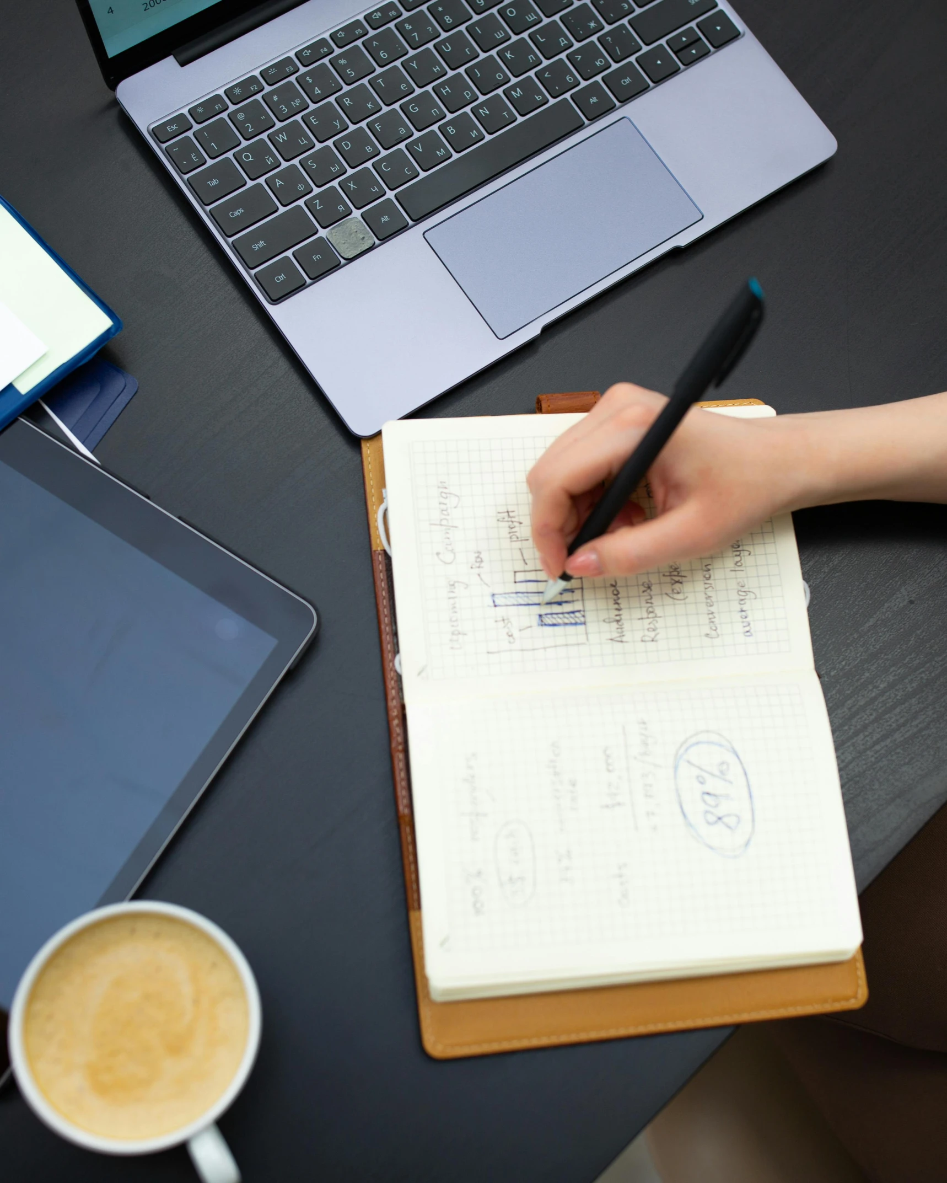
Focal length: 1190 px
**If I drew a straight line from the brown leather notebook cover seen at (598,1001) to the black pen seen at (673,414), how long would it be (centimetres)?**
25 cm or so.

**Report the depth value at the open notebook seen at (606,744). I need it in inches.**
21 in or so.

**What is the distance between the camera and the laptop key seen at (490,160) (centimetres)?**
I'd say 60 cm.

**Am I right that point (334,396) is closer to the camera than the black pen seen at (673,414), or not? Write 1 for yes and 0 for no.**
0

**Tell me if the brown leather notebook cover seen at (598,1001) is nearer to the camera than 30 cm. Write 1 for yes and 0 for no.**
0

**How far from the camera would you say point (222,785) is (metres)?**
Somewhere near 0.54 m.

